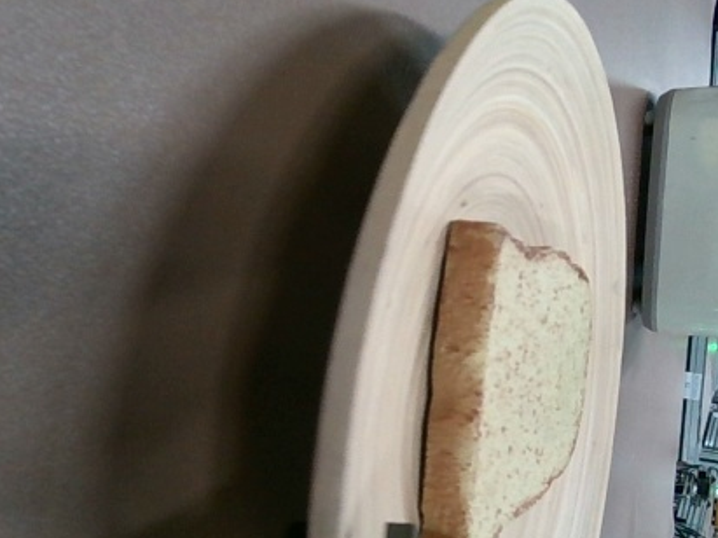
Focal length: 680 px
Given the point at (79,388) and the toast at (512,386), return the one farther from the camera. the toast at (512,386)
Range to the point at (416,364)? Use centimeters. 21.3 cm
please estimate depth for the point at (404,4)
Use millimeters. 231 mm
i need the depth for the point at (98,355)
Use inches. 5.2 in
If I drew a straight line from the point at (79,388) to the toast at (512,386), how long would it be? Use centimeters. 15.9 cm
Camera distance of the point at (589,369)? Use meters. 0.357 m
